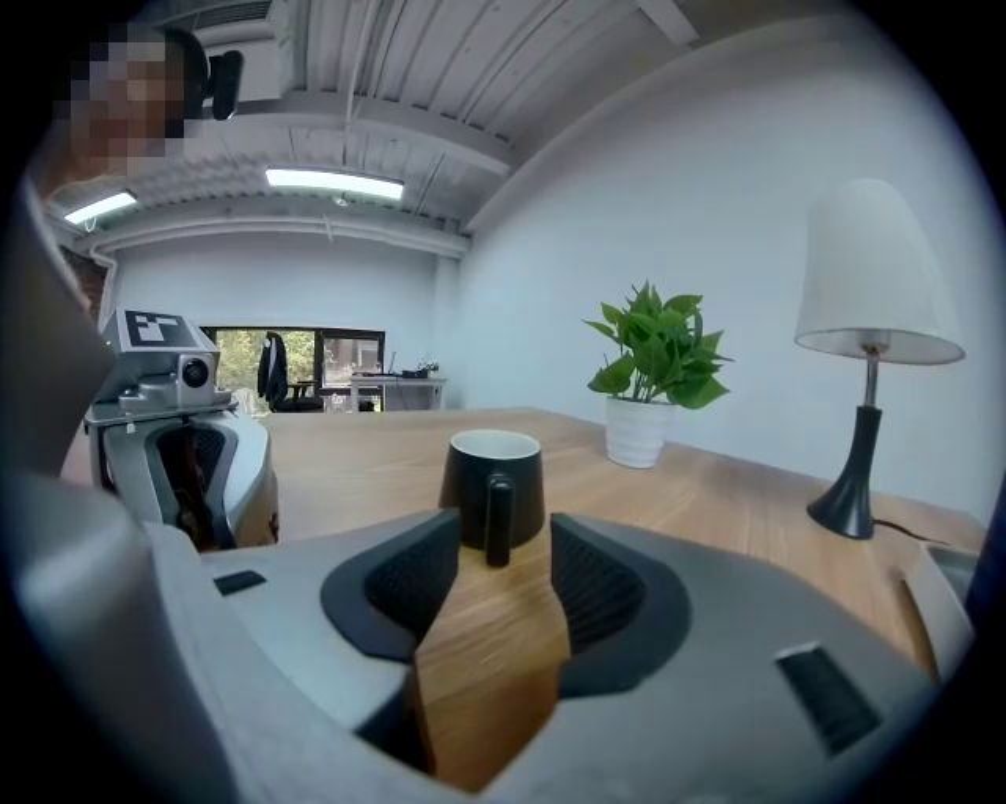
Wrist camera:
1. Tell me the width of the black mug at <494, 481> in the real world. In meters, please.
It measures about 0.075m.
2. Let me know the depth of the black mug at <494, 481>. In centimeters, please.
12.8cm.
